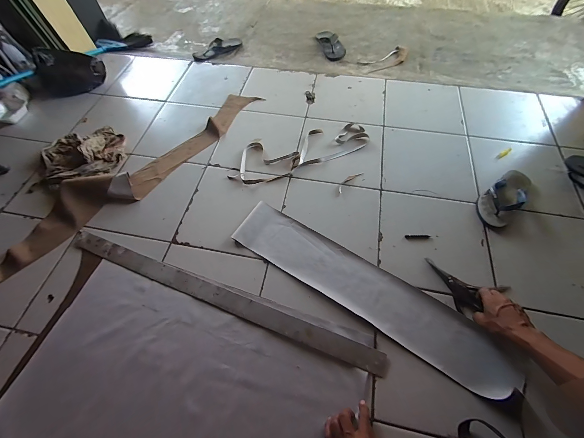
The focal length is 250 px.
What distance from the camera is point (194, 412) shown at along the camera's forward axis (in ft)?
1.73

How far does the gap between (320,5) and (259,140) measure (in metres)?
1.09

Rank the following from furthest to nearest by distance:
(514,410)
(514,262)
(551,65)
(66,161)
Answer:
(551,65) > (66,161) > (514,262) > (514,410)

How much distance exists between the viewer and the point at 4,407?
21.27 inches

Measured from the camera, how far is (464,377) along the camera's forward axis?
541 millimetres

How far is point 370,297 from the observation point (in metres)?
0.64

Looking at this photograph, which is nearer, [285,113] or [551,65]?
[285,113]

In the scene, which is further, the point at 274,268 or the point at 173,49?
the point at 173,49

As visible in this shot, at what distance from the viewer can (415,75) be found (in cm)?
110.9

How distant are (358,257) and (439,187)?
36.6 cm

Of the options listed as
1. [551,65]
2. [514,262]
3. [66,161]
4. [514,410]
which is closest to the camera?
[514,410]

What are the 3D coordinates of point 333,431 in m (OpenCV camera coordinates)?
(0.079, 0.410, 0.478)

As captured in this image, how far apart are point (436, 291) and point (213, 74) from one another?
47.25 inches

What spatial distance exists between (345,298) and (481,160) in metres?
0.68

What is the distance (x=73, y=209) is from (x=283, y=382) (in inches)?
31.79

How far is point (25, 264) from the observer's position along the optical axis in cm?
71.8

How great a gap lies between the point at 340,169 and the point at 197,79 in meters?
0.78

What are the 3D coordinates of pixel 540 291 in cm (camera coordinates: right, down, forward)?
(63.9, 18.6, 63.7)

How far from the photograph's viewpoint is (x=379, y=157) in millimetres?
865

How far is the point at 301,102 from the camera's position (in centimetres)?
101.3

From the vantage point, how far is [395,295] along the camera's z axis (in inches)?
25.03

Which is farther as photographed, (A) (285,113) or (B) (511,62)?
(B) (511,62)

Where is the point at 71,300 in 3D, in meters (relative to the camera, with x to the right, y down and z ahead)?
(-0.583, 0.216, 0.656)
